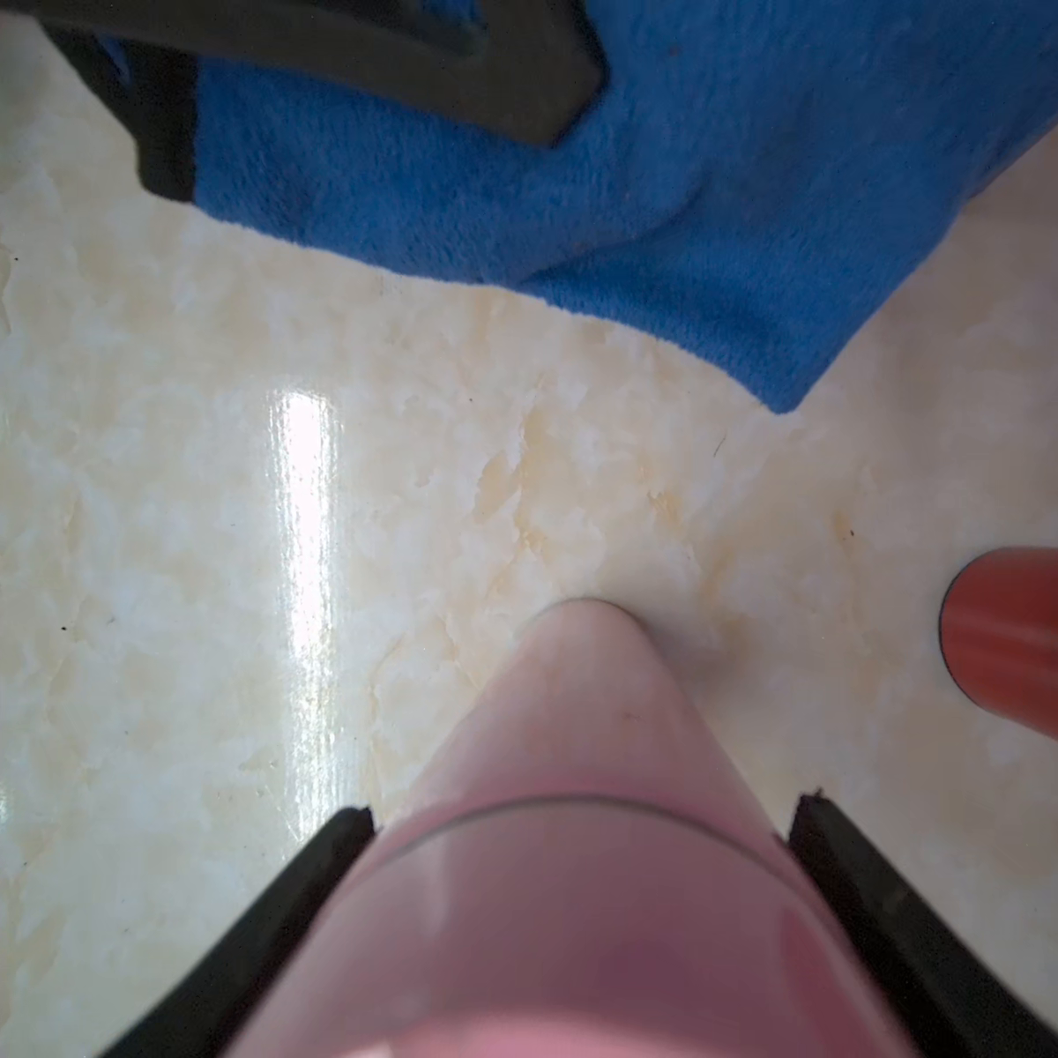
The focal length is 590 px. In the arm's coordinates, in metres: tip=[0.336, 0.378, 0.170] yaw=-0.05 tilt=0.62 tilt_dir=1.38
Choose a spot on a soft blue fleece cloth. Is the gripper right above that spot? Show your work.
Soft blue fleece cloth: at (785, 145)
Where the gripper would land: (543, 700)
Error right in the image ≈ 0.031 m
Error up in the image ≈ 0.107 m
Image right, in the arm's axes = (cos(yaw), sin(yaw)) = (cos(-0.05), sin(-0.05)) = (0.999, -0.050)
Image up, in the arm's axes = (-sin(yaw), cos(yaw)) = (0.050, 0.999)
Move = error right * image right + error up * image up = 0.031 * (0.999, -0.050) + 0.107 * (0.050, 0.999) = (0.036, 0.105) m
Target = tip + move = (0.336, 0.378) + (0.036, 0.105) = (0.372, 0.483) m
Distance to move = sqrt(0.036^2 + 0.105^2) = 0.111 m
Lined up (within 0.02 m)? 0.111 >= 0.02, so no
